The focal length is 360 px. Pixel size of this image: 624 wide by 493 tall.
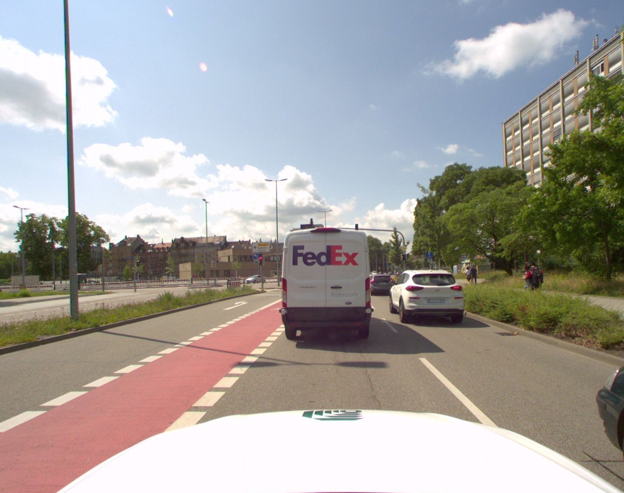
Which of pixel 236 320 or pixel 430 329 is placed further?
pixel 236 320

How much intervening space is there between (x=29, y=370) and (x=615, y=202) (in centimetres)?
1012

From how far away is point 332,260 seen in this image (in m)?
7.75

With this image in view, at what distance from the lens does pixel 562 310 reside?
8251mm

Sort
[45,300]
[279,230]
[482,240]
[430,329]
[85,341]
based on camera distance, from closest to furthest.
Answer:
[85,341] → [430,329] → [45,300] → [482,240] → [279,230]

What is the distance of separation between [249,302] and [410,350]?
528 inches

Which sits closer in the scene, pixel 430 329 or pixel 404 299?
pixel 430 329

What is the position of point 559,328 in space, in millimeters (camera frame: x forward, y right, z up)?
(7505, 5385, -1747)

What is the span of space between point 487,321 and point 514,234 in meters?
19.2

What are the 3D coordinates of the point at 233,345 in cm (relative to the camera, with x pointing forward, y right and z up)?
(776, -168, -212)

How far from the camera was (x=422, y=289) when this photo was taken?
10.3 m

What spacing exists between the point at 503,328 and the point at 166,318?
10845 mm

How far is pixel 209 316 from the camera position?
517 inches

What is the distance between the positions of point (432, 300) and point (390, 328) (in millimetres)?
1595

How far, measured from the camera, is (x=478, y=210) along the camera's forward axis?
3237cm

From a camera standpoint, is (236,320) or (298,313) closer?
(298,313)

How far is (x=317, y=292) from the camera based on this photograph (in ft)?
25.1

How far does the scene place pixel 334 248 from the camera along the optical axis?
25.6ft

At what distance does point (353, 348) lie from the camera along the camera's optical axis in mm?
7318

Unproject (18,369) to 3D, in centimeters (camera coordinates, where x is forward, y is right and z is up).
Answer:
(605, -480, -202)

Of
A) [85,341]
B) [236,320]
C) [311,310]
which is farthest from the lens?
[236,320]

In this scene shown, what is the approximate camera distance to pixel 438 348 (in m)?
7.17

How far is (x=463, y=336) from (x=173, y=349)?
6536mm
